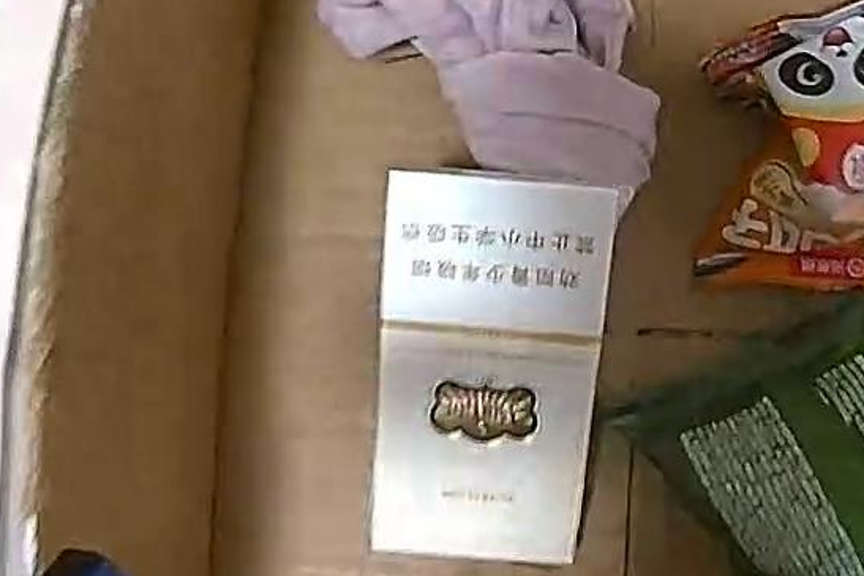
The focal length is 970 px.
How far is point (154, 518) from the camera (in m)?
0.227
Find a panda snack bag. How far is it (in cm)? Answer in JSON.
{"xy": [830, 166], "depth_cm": 24.9}
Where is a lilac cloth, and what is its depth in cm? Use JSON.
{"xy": [498, 40], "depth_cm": 24.9}
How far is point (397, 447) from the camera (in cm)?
25.3
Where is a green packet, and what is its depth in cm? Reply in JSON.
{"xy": [798, 497], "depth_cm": 24.1}
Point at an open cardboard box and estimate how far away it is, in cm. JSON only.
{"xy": [150, 213], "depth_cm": 22.1}
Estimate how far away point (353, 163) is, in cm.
29.0
